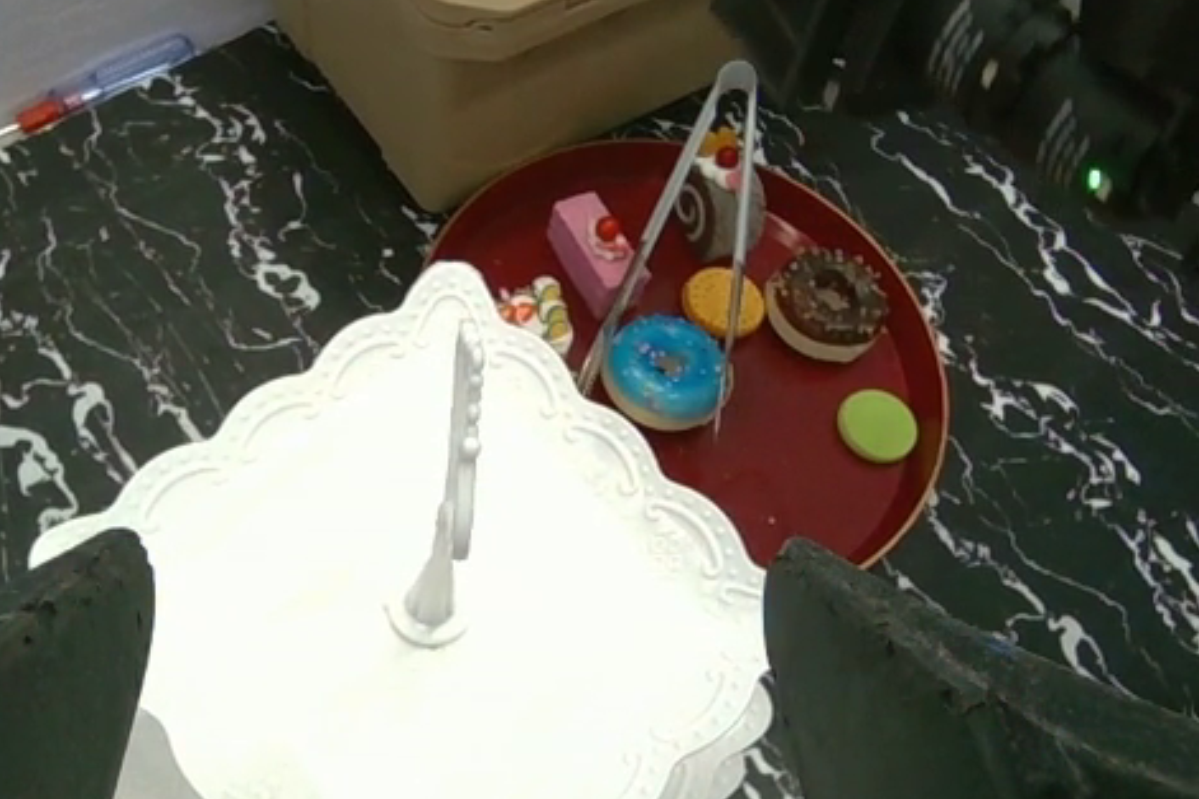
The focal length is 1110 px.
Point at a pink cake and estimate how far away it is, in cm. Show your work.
Pixel: (591, 248)
Edge pixels: (560, 204), (617, 289)
Size in the image = √((617 - 560)² + (289 - 204)²) = 102 px
True size ≈ 6.1 cm
Depth = focal length · true size / size in the image = 1110 · 6.1 / 102 = 66.4 cm
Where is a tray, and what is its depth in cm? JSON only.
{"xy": [772, 469], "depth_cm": 60.4}
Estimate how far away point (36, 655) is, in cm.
10.9
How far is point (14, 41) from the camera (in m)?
0.644
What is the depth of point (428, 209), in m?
0.655
